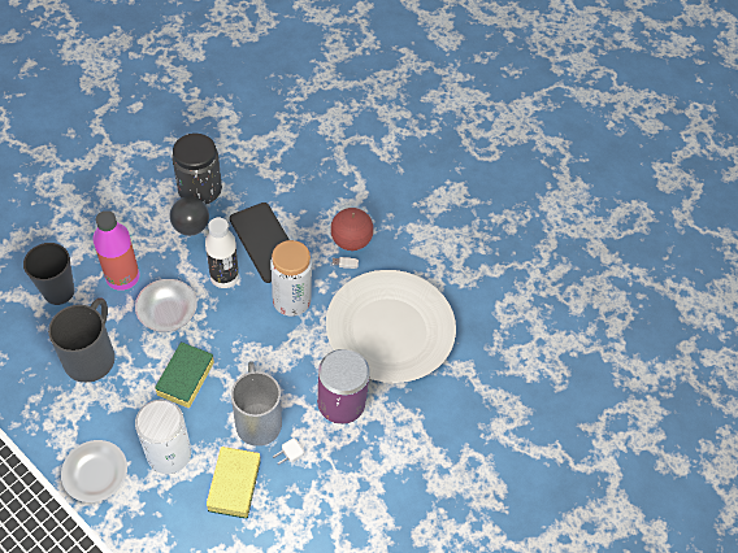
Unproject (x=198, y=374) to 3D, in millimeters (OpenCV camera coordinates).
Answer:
(-261, 150, 1400)

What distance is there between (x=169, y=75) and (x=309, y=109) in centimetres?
28.4

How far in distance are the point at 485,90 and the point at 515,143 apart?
0.140m

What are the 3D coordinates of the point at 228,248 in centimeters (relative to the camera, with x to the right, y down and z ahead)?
(-22.0, -4.4, 143.5)

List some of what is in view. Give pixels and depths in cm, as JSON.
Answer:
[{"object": "bottle", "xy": [114, 252], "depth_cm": 141.5}, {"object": "phone", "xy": [259, 235], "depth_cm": 157.1}, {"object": "sponge", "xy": [185, 374], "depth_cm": 139.8}]

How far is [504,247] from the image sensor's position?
1.599m

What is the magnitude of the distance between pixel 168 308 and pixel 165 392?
164mm

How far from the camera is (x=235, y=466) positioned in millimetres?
1321

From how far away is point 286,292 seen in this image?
1.433 meters

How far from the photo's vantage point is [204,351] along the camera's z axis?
4.667 ft

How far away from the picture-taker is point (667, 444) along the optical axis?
4.655 feet

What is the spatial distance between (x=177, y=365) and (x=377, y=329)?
12.71 inches

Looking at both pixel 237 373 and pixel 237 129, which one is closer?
pixel 237 373

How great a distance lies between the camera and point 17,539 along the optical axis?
125.5 cm

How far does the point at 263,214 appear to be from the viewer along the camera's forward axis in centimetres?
159.5

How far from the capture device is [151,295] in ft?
4.878

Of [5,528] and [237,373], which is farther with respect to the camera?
[237,373]
